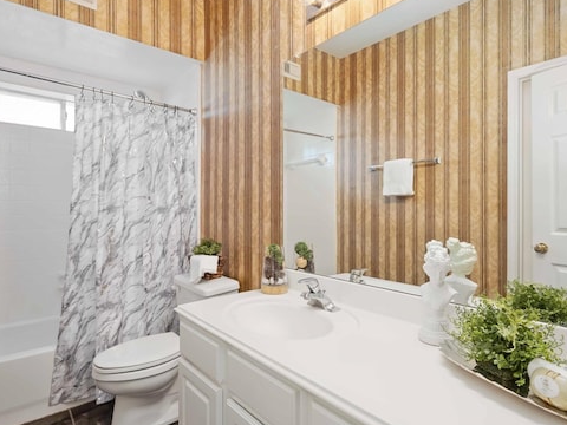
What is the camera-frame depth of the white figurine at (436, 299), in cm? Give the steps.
Edges: (440, 241), (434, 346)
Physical size across the view: about 30.0 cm
Apparent size = sqrt((440 - 434)^2 + (346 - 241)^2) = 105 px
Focal length: about 320 px
Depth = focal length * physical size / apparent size = 320 * 30.0 / 105 = 91.4 cm
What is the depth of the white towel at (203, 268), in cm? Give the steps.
Edges: (189, 268), (218, 268)
Physical size across the view: about 16.6 cm
Apparent size = 218 - 189 = 29 px
Depth = focal length * physical size / apparent size = 320 * 16.6 / 29 = 183.2 cm
